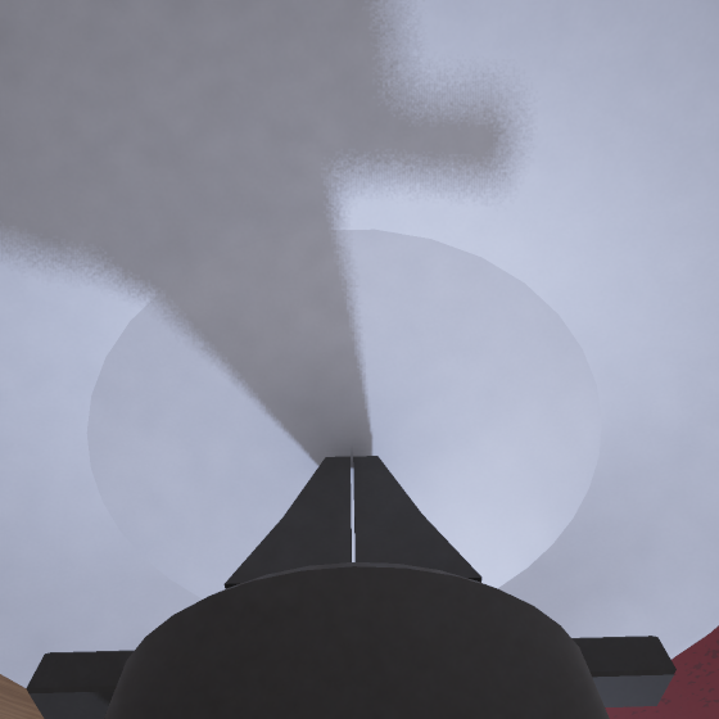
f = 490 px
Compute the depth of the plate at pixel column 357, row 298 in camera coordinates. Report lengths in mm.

100 mm.

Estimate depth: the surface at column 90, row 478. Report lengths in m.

0.120 m.

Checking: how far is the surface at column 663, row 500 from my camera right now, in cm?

12.4 cm.

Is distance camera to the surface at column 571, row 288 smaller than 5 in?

Yes.

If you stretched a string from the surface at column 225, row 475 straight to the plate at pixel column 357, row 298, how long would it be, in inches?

2.3 in.

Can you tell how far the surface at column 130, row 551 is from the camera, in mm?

133 mm.

